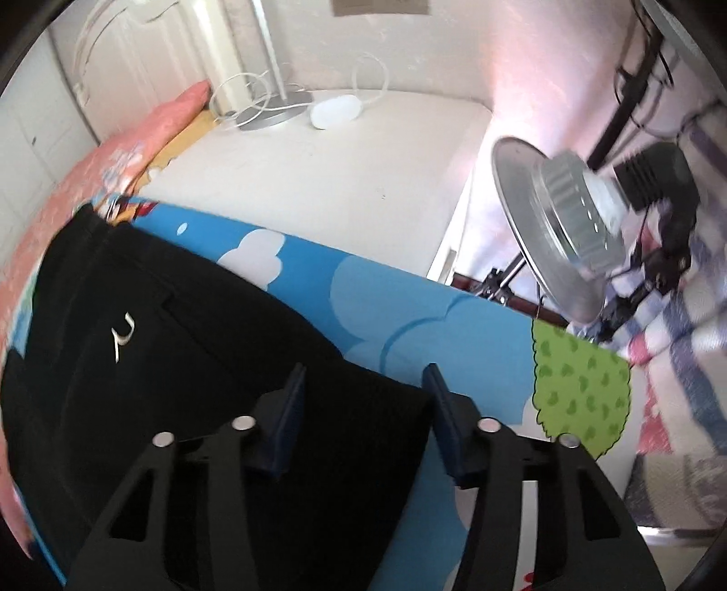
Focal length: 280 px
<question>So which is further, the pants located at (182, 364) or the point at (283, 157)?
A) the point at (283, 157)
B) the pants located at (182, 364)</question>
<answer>A</answer>
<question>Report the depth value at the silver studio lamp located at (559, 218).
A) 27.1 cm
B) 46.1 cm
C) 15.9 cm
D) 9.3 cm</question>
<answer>C</answer>
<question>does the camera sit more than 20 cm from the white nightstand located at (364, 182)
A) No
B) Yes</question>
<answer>B</answer>
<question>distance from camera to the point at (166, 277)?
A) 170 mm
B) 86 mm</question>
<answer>A</answer>
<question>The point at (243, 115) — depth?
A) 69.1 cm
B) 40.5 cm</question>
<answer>B</answer>
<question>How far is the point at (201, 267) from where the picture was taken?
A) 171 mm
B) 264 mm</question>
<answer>A</answer>
